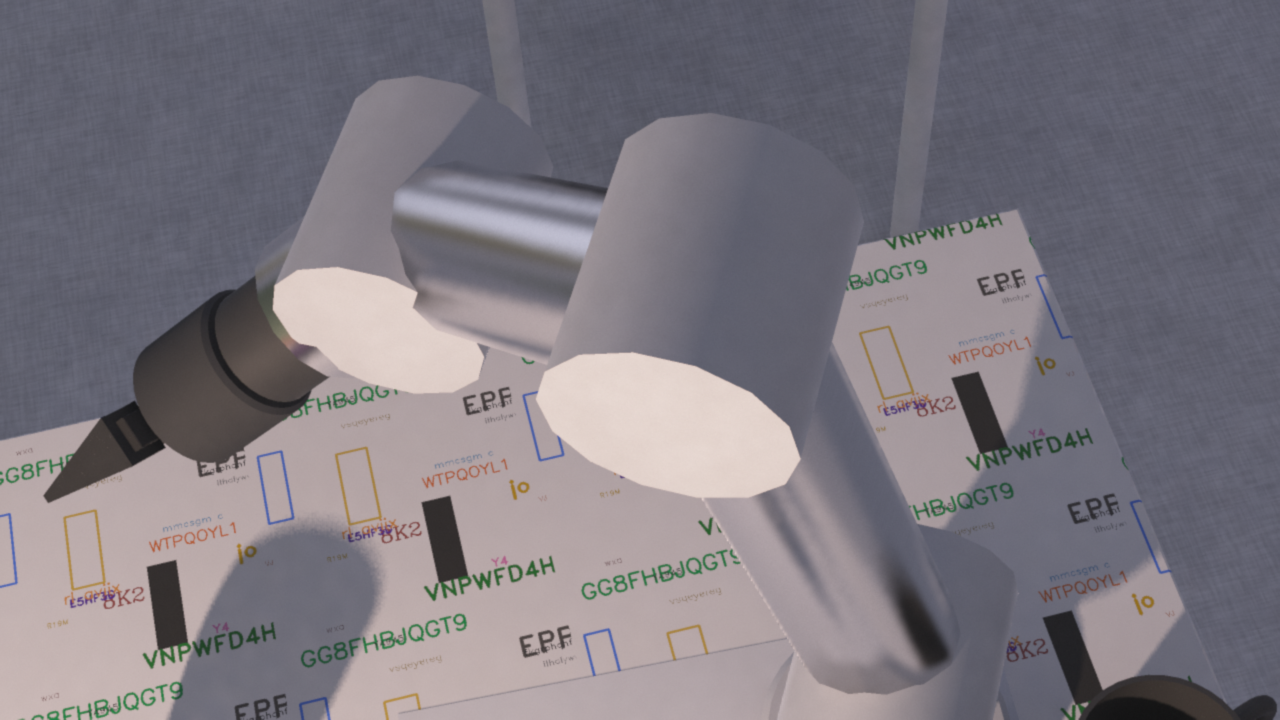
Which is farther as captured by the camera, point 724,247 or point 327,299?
point 327,299

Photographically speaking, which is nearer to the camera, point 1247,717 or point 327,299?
point 327,299

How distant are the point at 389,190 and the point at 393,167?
0.041 feet

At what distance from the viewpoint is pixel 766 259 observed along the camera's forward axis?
76.1 centimetres

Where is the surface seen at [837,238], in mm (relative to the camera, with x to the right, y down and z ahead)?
(74, -46, 789)

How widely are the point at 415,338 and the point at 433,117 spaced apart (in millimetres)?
100

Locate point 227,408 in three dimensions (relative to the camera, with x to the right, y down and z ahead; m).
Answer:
(-0.199, 0.023, 1.016)

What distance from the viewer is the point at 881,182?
218.4cm

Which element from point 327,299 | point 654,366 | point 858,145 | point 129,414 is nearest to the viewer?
point 654,366

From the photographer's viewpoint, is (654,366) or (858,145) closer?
(654,366)

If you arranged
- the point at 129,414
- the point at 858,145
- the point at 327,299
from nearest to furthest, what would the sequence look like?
the point at 327,299, the point at 129,414, the point at 858,145

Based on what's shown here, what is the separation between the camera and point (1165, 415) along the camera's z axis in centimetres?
202.7

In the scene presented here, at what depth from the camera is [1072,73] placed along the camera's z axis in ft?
7.379

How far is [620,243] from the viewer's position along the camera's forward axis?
2.525 ft

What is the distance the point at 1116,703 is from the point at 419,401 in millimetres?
448

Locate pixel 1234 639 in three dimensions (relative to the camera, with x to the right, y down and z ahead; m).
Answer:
(0.538, 0.253, 1.904)

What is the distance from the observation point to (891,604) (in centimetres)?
92.3

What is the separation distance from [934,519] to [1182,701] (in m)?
0.199

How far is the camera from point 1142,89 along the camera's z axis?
2234 millimetres

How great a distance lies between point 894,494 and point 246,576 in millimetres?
458

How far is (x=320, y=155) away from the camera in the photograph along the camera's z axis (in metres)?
2.231

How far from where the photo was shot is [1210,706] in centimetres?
104.2

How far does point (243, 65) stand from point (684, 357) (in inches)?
65.38
